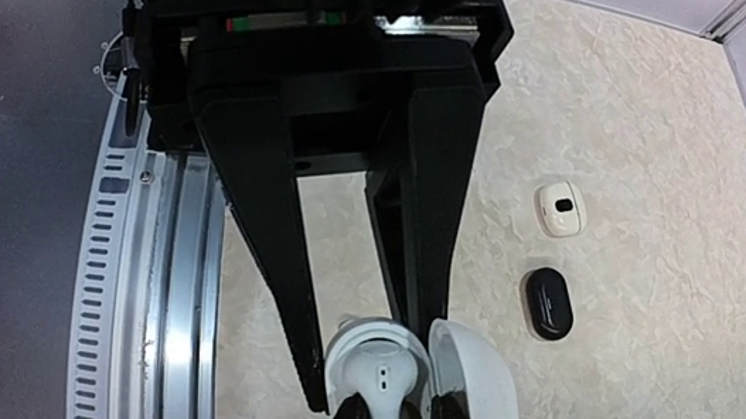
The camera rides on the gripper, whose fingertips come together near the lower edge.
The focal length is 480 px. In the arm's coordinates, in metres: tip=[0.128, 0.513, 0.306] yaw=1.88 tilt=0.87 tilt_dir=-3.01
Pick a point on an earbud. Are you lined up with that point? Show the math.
Earbud: at (380, 375)
Going straight down, the gripper lands at: (398, 416)
Offset right in the picture ≈ -0.004 m
Offset up in the picture ≈ 0.008 m
Picture right, in the arm's axes = (cos(yaw), sin(yaw)) = (cos(1.88), sin(1.88)) = (-0.304, 0.953)
Picture up, in the arm's axes = (-sin(yaw), cos(yaw)) = (-0.953, -0.304)
Move = offset right × picture right + offset up × picture up = -0.004 × (-0.304, 0.953) + 0.008 × (-0.953, -0.304) = (-0.006, -0.006) m
Target = tip + move = (0.128, 0.513) + (-0.006, -0.006) = (0.122, 0.507) m
Distance to move = √((-0.006)² + (-0.006)²) = 0.008 m
Lined up (within 0.02 m)? 0.008 < 0.02, so yes
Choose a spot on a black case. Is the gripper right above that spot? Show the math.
Black case: at (548, 302)
Going straight down, the gripper lands at: (398, 416)
Offset right in the picture ≈ 0.194 m
Offset up in the picture ≈ 0.062 m
Picture right, in the arm's axes = (cos(yaw), sin(yaw)) = (cos(1.88), sin(1.88)) = (-0.304, 0.953)
Picture up, in the arm's axes = (-sin(yaw), cos(yaw)) = (-0.953, -0.304)
Move = offset right × picture right + offset up × picture up = 0.194 × (-0.304, 0.953) + 0.062 × (-0.953, -0.304) = (-0.118, 0.166) m
Target = tip + move = (0.128, 0.513) + (-0.118, 0.166) = (0.010, 0.679) m
Distance to move = √((-0.118)² + 0.166²) = 0.204 m
Lined up (within 0.02 m)? 0.204 ≥ 0.02, so no
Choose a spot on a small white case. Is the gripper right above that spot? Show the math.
Small white case: at (561, 210)
Going straight down, the gripper lands at: (398, 416)
Offset right in the picture ≈ 0.225 m
Offset up in the picture ≈ 0.153 m
Picture right, in the arm's axes = (cos(yaw), sin(yaw)) = (cos(1.88), sin(1.88)) = (-0.304, 0.953)
Picture up, in the arm's axes = (-sin(yaw), cos(yaw)) = (-0.953, -0.304)
Move = offset right × picture right + offset up × picture up = 0.225 × (-0.304, 0.953) + 0.153 × (-0.953, -0.304) = (-0.214, 0.168) m
Target = tip + move = (0.128, 0.513) + (-0.214, 0.168) = (-0.086, 0.681) m
Distance to move = √((-0.214)² + 0.168²) = 0.272 m
Lined up (within 0.02 m)? 0.272 ≥ 0.02, so no
